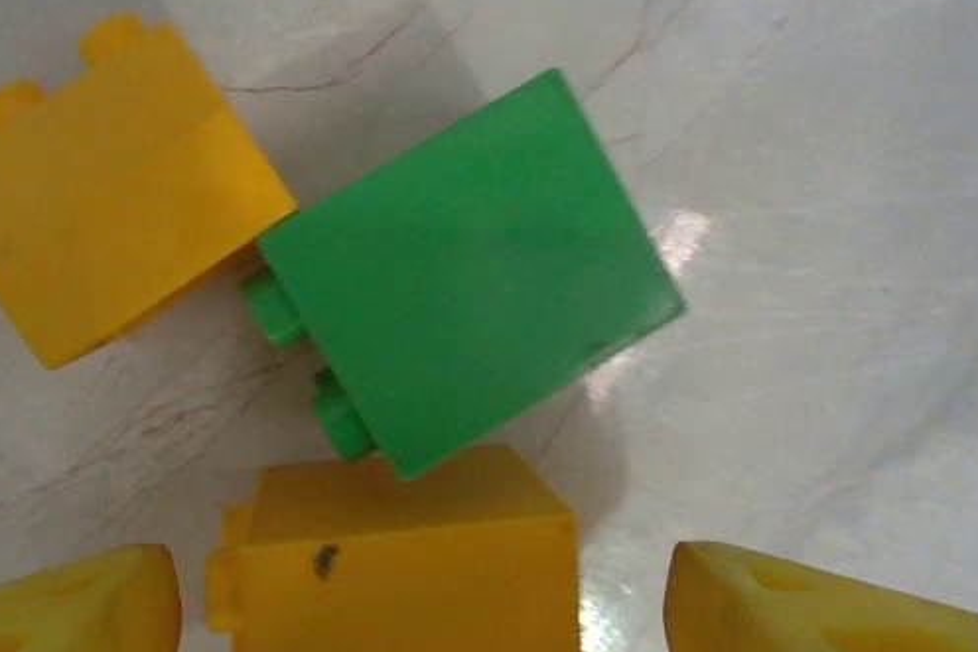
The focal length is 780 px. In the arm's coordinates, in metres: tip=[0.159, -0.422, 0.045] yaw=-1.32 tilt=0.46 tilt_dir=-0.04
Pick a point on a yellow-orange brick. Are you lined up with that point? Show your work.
Yellow-orange brick: pixel (395, 625)
Where the gripper would land: (421, 586)
Offset right in the image: about -0.004 m
Offset up in the image: about -0.002 m
Image right, in the arm's axes = (cos(yaw), sin(yaw)) = (cos(-1.32), sin(-1.32)) = (0.248, -0.969)
Image up, in the arm's axes = (-sin(yaw), cos(yaw)) = (0.969, 0.248)
Move = offset right * image right + offset up * image up = -0.004 * (0.248, -0.969) + (-0.002) * (0.969, 0.248) = (-0.003, 0.003) m
New position = tip + move = (0.159, -0.422) + (-0.003, 0.003) = (0.156, -0.419) m
Distance to move = sqrt((-0.003)^2 + 0.003^2) = 0.004 m
Lined up (within 0.02 m)? 0.004 < 0.02, so yes
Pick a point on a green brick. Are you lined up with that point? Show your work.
Green brick: pixel (468, 274)
Where the gripper would land: (421, 586)
Offset right in the image: about 0.004 m
Offset up in the image: about 0.037 m
Image right, in the arm's axes = (cos(yaw), sin(yaw)) = (cos(-1.32), sin(-1.32)) = (0.248, -0.969)
Image up, in the arm's axes = (-sin(yaw), cos(yaw)) = (0.969, 0.248)
Move = offset right * image right + offset up * image up = 0.004 * (0.248, -0.969) + 0.037 * (0.969, 0.248) = (0.037, 0.005) m
New position = tip + move = (0.159, -0.422) + (0.037, 0.005) = (0.196, -0.417) m
Distance to move = sqrt(0.037^2 + 0.005^2) = 0.037 m
Lined up (within 0.02 m)? 0.037 >= 0.02, so no
